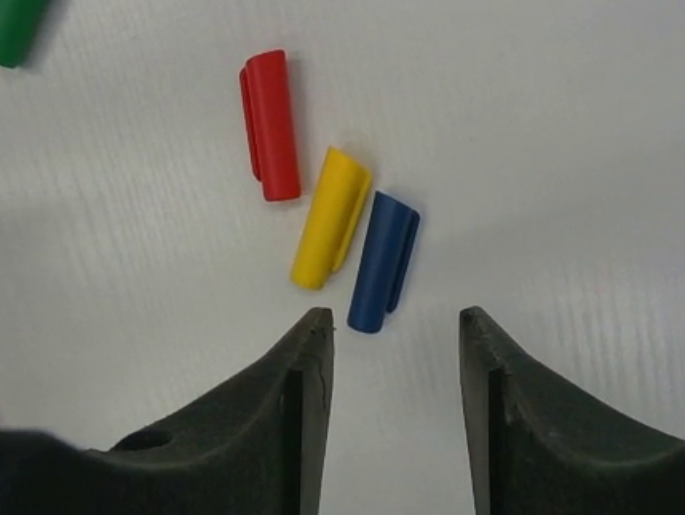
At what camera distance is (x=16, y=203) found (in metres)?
0.201

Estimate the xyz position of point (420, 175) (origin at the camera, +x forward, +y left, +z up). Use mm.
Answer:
(185, -23, 24)

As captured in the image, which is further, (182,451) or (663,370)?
(663,370)

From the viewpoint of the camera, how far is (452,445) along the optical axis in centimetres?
19.9

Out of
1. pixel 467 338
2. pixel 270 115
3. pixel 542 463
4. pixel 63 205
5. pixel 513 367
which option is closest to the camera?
pixel 542 463

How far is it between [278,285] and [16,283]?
8.3cm

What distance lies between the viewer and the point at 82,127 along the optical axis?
0.638 feet

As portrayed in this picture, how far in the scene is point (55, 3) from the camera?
7.43 inches

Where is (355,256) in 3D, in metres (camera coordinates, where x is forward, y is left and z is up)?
(0.192, -0.004, 0.000)

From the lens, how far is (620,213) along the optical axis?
0.591 feet

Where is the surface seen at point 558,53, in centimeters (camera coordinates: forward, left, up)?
(17.4, -6.2, 5.8)

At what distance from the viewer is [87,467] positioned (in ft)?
0.143

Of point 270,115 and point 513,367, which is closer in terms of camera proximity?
point 513,367

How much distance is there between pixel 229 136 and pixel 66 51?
5.4 centimetres

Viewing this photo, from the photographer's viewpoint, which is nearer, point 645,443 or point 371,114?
point 645,443

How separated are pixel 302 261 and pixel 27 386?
0.102 m

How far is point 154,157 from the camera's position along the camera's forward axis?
194 millimetres

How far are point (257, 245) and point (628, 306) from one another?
11.5 centimetres

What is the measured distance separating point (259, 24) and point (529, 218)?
0.318ft

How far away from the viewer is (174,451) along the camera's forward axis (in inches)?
2.75

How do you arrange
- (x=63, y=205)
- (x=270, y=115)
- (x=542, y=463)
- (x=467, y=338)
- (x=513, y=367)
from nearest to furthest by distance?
(x=542, y=463), (x=513, y=367), (x=467, y=338), (x=270, y=115), (x=63, y=205)

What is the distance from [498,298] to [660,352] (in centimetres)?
5.4

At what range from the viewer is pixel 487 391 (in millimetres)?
99
